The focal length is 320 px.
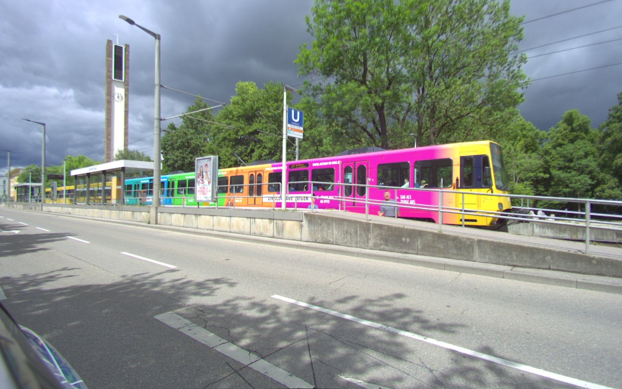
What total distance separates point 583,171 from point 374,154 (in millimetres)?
48724

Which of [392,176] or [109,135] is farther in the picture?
[109,135]

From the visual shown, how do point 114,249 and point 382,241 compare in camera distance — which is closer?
point 382,241

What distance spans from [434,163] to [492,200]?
3924 mm

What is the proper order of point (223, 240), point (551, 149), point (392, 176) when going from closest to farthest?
point (223, 240) < point (392, 176) < point (551, 149)

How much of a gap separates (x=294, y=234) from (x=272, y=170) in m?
9.47

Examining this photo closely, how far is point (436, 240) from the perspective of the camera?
702cm

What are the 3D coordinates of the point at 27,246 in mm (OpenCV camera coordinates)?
(-8930, 1650, 10337)

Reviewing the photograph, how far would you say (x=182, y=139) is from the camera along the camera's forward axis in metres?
33.9

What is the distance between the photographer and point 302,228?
9612 millimetres

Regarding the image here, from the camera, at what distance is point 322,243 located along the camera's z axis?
9077 millimetres

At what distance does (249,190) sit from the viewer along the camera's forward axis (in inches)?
813

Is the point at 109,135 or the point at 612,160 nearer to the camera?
the point at 612,160

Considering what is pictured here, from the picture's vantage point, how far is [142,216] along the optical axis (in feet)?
57.2

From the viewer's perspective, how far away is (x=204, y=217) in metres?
13.2

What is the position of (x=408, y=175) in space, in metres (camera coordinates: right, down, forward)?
(4.13, -0.71, 13.00)

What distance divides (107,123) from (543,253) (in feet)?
269

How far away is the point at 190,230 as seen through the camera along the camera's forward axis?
13285 millimetres

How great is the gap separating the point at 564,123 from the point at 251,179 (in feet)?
186

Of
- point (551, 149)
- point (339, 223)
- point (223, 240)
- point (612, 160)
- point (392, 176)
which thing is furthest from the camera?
point (551, 149)

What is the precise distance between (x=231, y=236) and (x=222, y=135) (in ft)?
86.8

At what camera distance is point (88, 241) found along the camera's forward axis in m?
11.3

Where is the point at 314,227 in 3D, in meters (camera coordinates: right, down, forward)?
(0.23, 0.96, 9.33)
